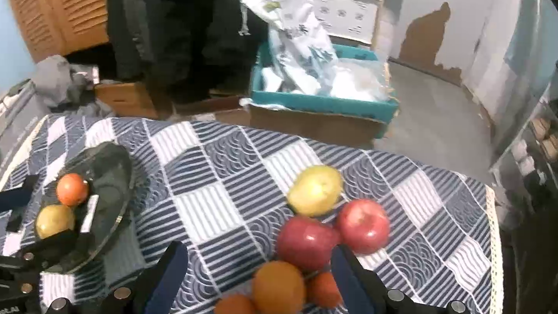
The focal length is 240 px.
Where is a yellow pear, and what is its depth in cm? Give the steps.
Location: (314, 194)
Edges: (295, 180), (337, 201)
Apparent size = √((337 - 295)² + (201 - 180)²) = 47 px
Physical size ≈ 6.0 cm
Depth = focal length · physical size / apparent size = 240 · 6.0 / 47 = 30.6 cm
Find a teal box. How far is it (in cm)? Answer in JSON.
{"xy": [380, 110], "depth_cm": 47.8}
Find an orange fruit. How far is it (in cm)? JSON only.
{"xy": [279, 292], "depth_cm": 21.6}
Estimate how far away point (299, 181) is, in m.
0.296
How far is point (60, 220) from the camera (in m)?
0.279
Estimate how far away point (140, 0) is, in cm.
41.2
